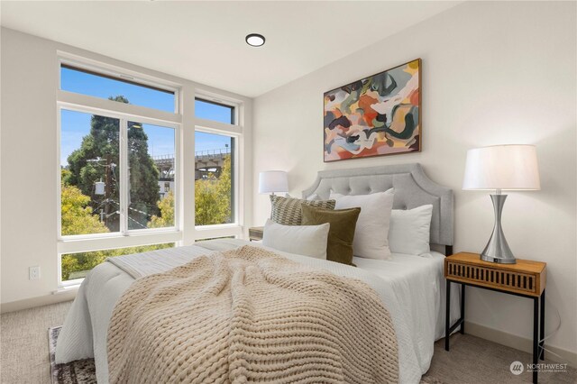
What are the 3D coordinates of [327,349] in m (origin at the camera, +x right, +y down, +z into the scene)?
(0.14, 0.55, 1.01)

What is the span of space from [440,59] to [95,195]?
3.72 metres

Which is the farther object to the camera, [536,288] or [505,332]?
[505,332]

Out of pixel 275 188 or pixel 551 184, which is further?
pixel 275 188

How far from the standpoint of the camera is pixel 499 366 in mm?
1805

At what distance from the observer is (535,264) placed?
1.83 m

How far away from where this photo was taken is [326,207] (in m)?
2.33

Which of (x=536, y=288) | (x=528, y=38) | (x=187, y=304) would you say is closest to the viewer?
(x=187, y=304)

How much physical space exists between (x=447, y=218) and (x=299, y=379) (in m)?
1.89

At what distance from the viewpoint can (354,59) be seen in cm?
305

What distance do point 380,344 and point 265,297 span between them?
21.6 inches

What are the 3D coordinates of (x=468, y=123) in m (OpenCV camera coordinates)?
(1.40, -0.54, 2.26)

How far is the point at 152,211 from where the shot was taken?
12.1ft

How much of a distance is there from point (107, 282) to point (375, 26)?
9.28ft

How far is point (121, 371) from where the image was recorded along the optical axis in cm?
102

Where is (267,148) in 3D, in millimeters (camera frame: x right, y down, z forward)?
(-309, -638, 4246)

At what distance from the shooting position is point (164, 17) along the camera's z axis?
2482 millimetres

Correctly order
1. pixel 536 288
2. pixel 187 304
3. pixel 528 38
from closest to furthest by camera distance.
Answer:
1. pixel 187 304
2. pixel 536 288
3. pixel 528 38

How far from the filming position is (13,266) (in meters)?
2.69

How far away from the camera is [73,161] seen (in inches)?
124

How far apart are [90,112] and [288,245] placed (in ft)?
9.26

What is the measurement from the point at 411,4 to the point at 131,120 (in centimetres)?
319

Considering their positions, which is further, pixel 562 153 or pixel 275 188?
pixel 275 188
